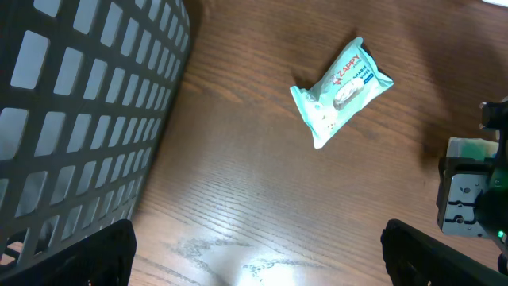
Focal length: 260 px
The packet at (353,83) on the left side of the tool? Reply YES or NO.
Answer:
NO
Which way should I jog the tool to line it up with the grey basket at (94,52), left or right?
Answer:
Should be left.
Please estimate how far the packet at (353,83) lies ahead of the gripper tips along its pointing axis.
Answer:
Around 228 millimetres to go.
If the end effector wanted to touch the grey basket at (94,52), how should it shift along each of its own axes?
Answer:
Go 101 millimetres left, 53 millimetres up and 98 millimetres forward.
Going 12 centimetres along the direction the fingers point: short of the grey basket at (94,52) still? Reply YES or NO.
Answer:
NO
